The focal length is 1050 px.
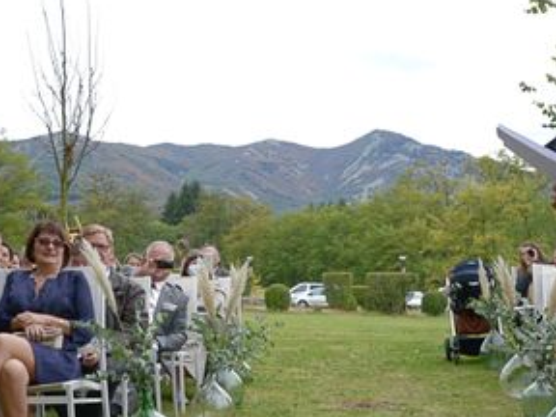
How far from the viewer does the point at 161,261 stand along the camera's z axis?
992cm

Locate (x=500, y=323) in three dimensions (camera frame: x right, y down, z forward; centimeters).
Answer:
(237, 123, 1140)

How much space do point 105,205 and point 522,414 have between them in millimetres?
54105

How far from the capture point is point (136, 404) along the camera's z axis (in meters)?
8.91

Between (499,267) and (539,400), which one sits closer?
(539,400)

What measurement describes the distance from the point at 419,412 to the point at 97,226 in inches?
135

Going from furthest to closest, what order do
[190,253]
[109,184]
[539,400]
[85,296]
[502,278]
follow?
[109,184] > [190,253] > [502,278] > [539,400] > [85,296]

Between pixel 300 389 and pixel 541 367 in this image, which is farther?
pixel 300 389

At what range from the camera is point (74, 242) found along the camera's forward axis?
25.4 ft

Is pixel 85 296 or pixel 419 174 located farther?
pixel 419 174

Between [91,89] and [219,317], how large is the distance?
13733 mm

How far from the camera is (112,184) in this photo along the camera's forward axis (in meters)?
67.1

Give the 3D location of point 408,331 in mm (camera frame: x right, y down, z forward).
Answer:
(3008, 2841, 24620)

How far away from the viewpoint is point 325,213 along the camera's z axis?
3007 inches

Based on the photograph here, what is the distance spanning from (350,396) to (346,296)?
108 feet

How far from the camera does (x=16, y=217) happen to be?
4865 centimetres

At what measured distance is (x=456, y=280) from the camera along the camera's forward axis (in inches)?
587

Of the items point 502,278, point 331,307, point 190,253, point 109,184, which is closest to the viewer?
point 502,278

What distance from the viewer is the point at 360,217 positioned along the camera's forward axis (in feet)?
233

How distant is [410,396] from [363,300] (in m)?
31.5

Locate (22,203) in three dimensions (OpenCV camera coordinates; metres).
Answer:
(-12.13, -0.23, 49.34)

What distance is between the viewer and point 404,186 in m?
65.3

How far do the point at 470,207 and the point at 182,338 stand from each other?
130 feet
